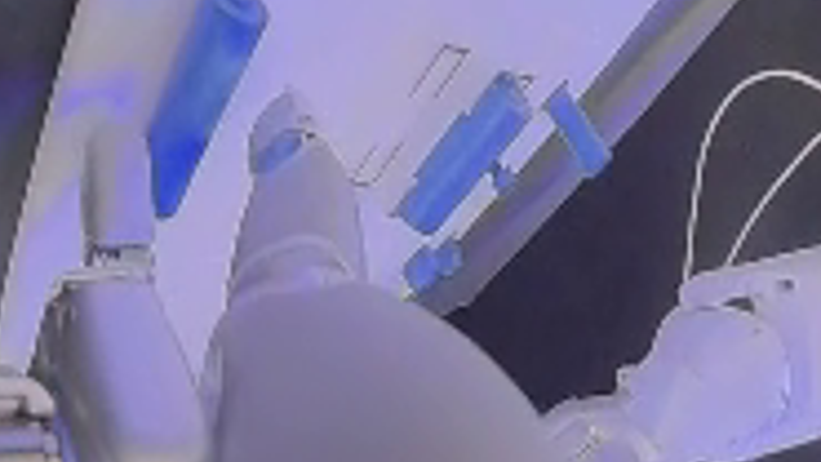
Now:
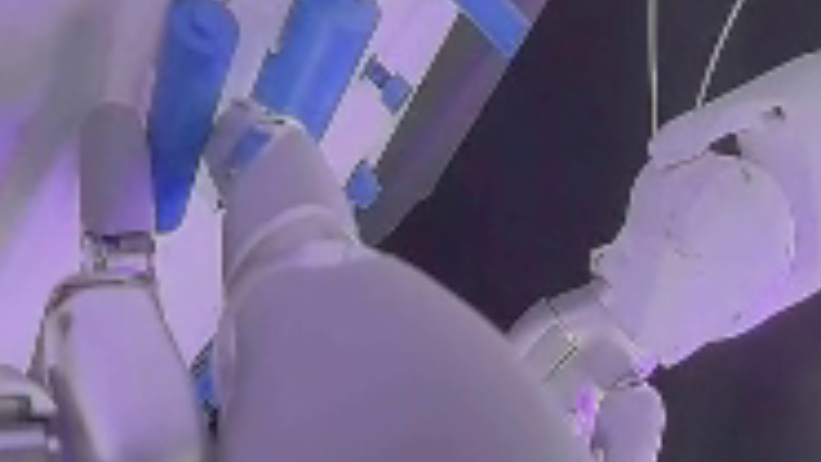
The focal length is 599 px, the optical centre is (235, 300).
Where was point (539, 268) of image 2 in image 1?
[558, 396]
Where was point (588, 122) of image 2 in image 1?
[624, 272]
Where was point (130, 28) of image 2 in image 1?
[393, 64]
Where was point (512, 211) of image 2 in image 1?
[542, 337]
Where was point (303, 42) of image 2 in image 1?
[487, 112]
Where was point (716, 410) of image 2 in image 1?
out of view
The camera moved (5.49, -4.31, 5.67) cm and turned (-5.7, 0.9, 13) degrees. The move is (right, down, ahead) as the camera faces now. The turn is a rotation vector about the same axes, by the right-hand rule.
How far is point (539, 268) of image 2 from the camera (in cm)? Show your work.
Match in image 1: (558, 396)
Lens distortion: too large to triangulate
Estimated depth ≈ 81.9 cm
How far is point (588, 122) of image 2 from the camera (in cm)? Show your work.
Match in image 1: (624, 272)
Lens distortion: too large to triangulate
Estimated depth ≈ 67.9 cm
